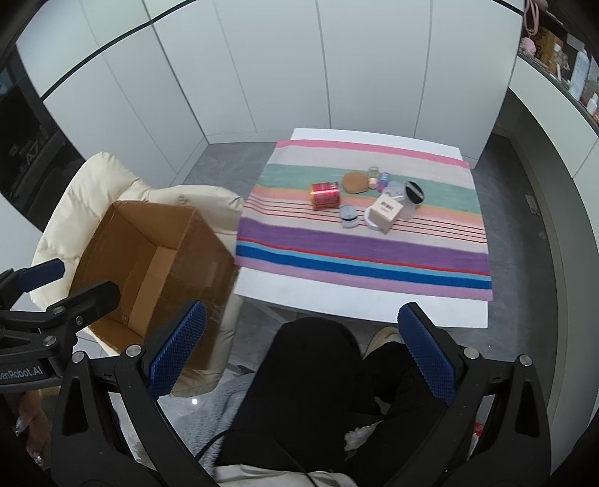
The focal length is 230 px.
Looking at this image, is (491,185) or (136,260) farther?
(491,185)

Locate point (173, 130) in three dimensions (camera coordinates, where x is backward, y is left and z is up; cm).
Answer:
(-115.4, 78.6, 65.4)

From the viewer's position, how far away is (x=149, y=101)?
2.963 feet

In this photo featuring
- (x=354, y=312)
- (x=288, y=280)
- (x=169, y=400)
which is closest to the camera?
(x=354, y=312)

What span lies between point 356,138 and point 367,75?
0.52 metres

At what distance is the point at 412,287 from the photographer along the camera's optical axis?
1.348 feet

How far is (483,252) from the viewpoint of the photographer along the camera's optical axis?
0.41 m

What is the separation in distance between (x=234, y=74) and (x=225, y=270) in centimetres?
108.4

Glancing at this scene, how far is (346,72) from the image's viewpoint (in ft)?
2.84

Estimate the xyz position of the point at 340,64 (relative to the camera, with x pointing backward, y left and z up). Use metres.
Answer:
(-0.834, -0.185, 0.790)

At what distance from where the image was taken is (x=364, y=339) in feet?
2.60

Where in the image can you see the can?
(326, 194)

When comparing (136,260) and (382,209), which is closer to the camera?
(382,209)

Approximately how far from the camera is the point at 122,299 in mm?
480

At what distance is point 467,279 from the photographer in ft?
1.29

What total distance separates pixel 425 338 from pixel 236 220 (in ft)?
1.69

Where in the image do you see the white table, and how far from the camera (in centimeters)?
(337, 299), 42.5 centimeters

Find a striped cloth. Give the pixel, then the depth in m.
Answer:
(359, 254), 0.462 m

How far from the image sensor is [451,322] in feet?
1.18

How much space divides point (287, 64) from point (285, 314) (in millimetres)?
1095
